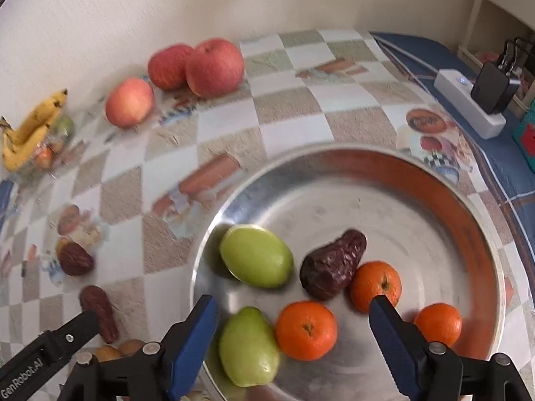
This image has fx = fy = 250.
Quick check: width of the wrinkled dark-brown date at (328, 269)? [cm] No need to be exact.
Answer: About 3 cm across.
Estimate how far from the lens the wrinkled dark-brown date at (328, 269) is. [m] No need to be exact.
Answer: Maybe 0.14 m.
